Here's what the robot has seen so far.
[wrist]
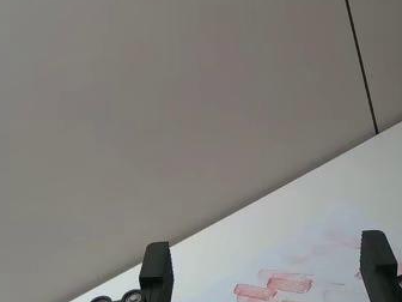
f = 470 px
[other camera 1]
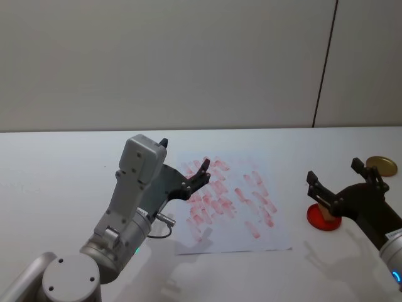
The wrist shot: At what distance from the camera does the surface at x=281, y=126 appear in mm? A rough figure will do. 536
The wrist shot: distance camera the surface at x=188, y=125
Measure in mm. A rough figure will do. 490
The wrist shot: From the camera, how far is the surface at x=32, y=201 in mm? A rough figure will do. 448
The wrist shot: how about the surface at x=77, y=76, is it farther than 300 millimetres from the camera yes
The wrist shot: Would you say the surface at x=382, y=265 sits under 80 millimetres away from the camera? no
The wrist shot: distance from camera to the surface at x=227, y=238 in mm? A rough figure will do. 489
